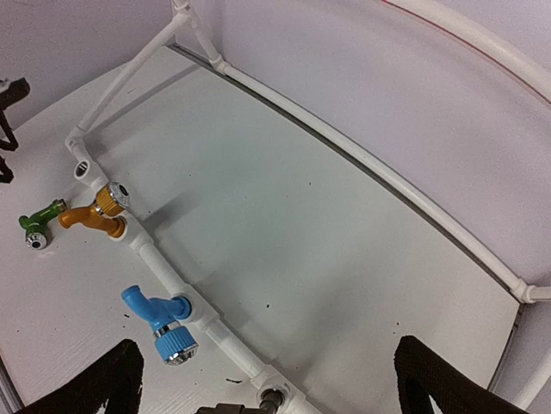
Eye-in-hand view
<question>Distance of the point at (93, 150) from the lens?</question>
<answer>526 millimeters</answer>
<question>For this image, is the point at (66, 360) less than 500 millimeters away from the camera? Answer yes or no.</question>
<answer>Yes</answer>
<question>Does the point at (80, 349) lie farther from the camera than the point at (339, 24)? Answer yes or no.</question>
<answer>No</answer>
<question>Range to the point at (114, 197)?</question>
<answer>307 millimeters</answer>
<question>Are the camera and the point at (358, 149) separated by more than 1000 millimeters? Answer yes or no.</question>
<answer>No</answer>
